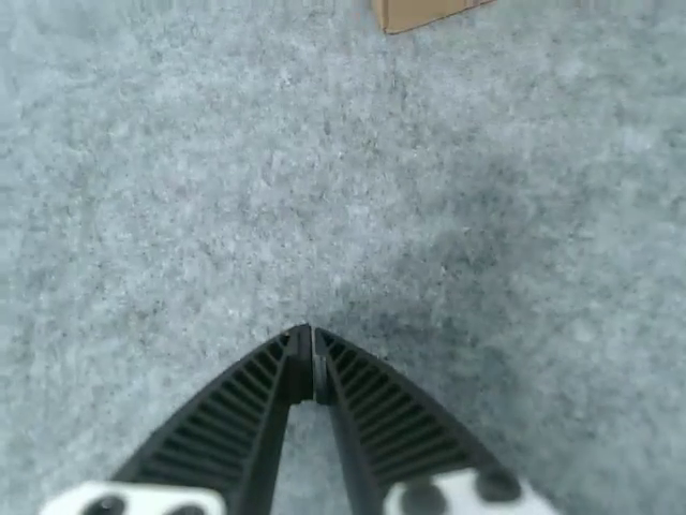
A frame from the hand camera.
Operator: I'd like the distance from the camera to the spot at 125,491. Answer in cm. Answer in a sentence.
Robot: It's 7.3 centimetres away.
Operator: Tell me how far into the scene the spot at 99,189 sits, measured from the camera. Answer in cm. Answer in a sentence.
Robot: That's 17.1 centimetres.
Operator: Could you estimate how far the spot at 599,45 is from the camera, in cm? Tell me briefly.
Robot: Roughly 17.1 centimetres from the viewpoint.
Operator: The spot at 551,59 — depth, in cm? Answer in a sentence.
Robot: The camera is 17.2 centimetres from the spot at 551,59.
